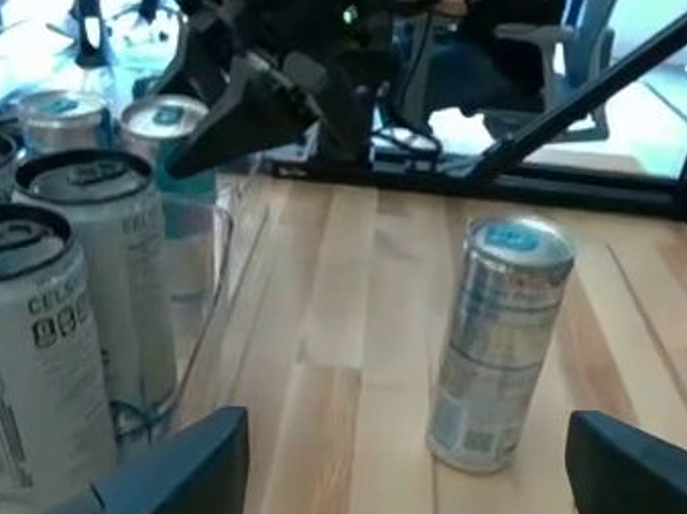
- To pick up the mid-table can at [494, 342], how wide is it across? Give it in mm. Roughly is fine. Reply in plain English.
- 49 mm or so.
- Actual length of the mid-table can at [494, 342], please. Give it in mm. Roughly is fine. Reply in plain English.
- About 141 mm.
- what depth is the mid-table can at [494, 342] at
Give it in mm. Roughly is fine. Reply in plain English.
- Roughly 321 mm from the viewpoint.
